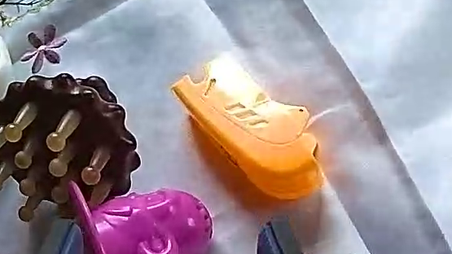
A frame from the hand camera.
Taking the brown studded disc at (63,142) as the fixed target, in which direction, right or left, must the magenta toy at (151,234) travel within the frame?
A) left
B) right
Answer: A
Along the horizontal axis of the image, is the orange clip at (250,129) left or right of the magenta toy at (151,234)?
A) right
B) left
Answer: A
The gripper's maximum opening is 0.06 m. Is the orange clip at (250,129) too wide to go between the fingers?
A) Yes
B) No
Answer: B
Starting from the magenta toy at (151,234), which way in the image do you go to reach the orange clip at (250,129): up or down?
A) down
B) up
Answer: B
